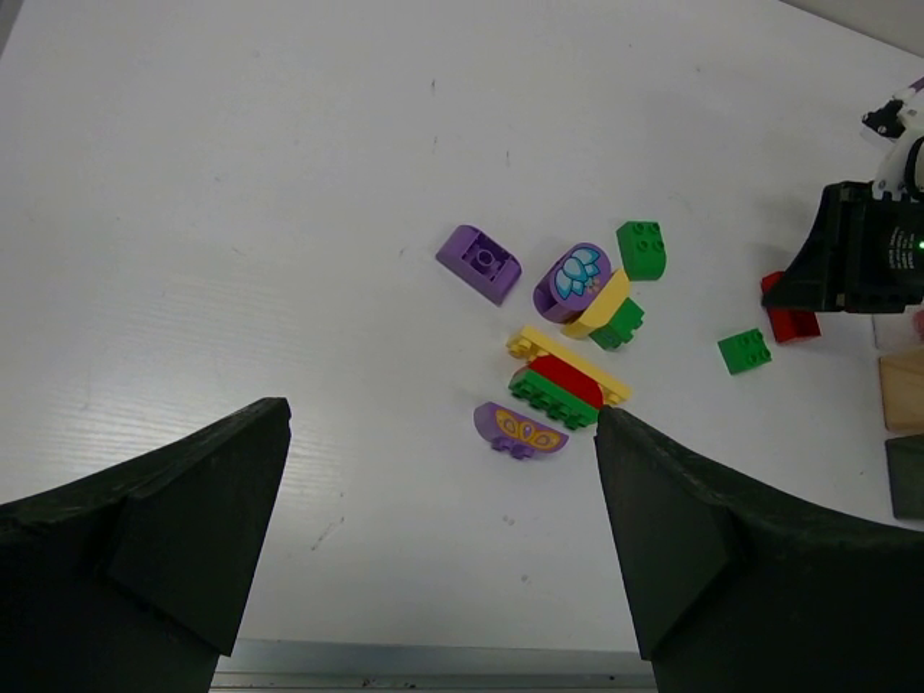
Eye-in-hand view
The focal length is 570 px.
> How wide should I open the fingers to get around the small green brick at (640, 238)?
My estimate is 36 mm.
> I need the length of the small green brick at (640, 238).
About 50 mm.
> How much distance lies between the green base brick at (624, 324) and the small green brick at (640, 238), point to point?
Somewhere around 88 mm.
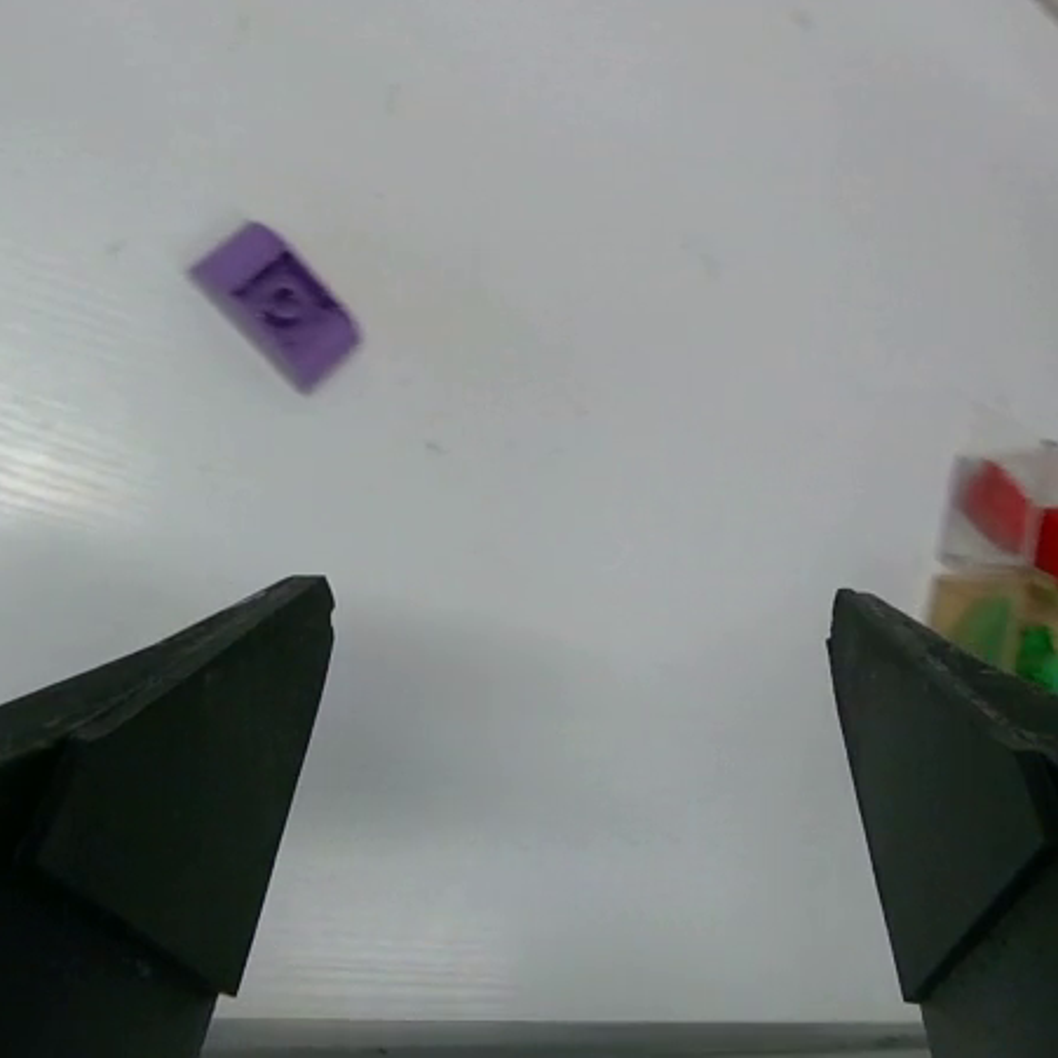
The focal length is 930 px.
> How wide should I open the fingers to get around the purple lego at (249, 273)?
My estimate is 34 mm.
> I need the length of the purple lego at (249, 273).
About 59 mm.
